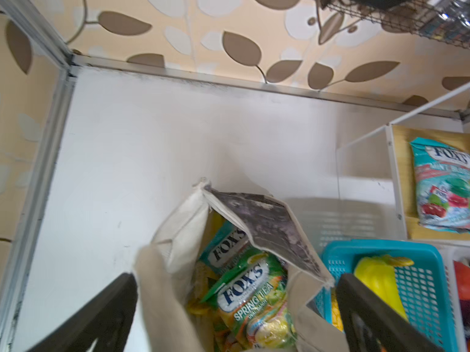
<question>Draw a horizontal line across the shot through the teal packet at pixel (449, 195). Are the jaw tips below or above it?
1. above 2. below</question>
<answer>2. below</answer>
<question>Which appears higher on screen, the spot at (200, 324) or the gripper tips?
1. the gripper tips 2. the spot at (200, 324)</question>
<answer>1. the gripper tips</answer>
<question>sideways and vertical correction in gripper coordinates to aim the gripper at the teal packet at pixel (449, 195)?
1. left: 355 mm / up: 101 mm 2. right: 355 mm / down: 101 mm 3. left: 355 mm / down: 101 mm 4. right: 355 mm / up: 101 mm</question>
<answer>2. right: 355 mm / down: 101 mm</answer>
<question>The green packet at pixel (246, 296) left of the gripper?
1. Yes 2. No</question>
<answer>2. No</answer>
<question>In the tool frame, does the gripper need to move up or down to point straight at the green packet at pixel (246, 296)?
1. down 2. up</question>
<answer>1. down</answer>
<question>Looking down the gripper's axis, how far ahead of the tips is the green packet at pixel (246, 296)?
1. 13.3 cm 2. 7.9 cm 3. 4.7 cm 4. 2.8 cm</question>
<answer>1. 13.3 cm</answer>
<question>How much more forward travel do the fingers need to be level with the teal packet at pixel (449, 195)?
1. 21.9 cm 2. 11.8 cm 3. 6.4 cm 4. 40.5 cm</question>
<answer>1. 21.9 cm</answer>
